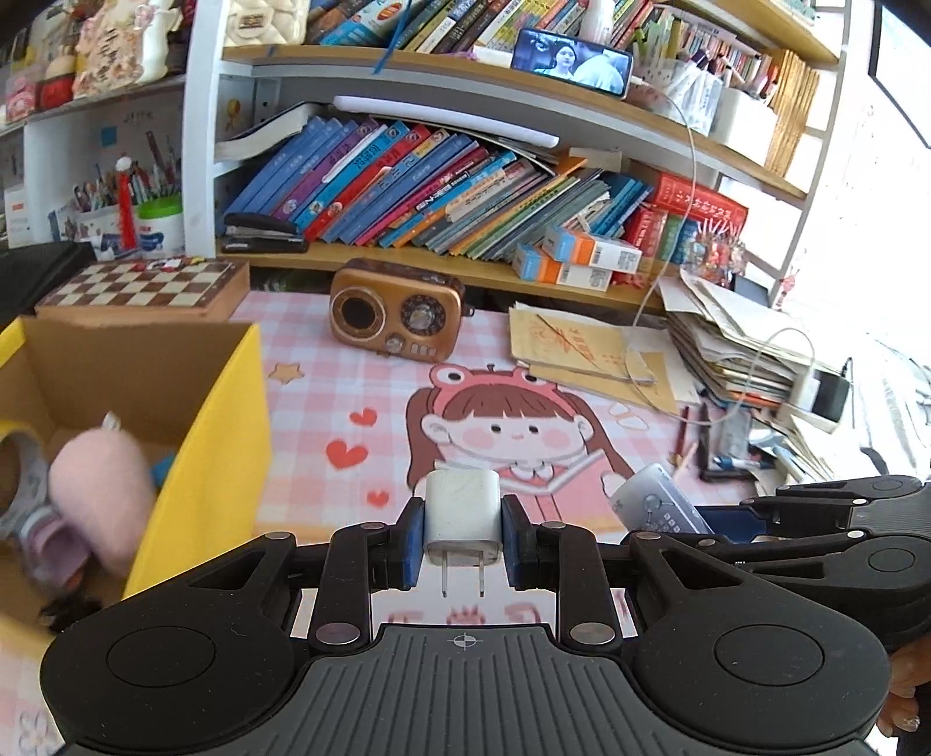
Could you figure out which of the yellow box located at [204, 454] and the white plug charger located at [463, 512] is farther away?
The yellow box

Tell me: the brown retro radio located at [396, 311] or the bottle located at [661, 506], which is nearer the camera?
The bottle

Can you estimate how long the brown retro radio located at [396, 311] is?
About 13.7 centimetres

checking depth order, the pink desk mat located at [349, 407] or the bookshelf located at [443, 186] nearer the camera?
The pink desk mat

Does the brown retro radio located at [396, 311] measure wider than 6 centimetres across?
Yes

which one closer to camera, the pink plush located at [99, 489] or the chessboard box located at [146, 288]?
The pink plush

